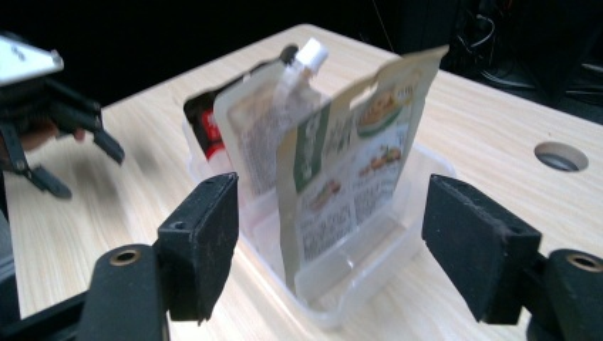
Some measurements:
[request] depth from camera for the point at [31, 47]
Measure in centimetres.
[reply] 27.7 centimetres
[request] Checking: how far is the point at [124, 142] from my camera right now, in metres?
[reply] 0.449 metres
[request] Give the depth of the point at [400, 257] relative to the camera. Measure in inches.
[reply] 9.0 inches
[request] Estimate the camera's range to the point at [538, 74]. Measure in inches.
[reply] 56.0 inches
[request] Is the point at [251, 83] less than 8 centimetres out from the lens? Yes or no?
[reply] no
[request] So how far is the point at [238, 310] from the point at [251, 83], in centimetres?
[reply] 18.7 centimetres
